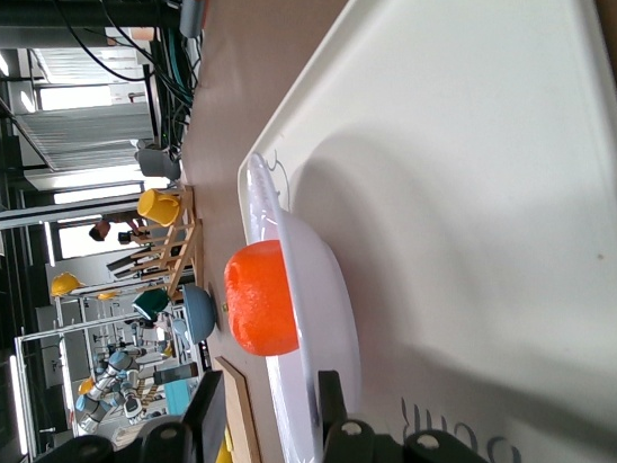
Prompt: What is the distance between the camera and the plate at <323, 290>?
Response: 20.3 centimetres

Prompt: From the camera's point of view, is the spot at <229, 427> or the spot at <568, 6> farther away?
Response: the spot at <229, 427>

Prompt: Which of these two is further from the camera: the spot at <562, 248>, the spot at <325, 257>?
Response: the spot at <325, 257>

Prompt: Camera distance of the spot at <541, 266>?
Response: 12.8 centimetres

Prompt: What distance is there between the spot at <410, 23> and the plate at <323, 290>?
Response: 11.7 centimetres

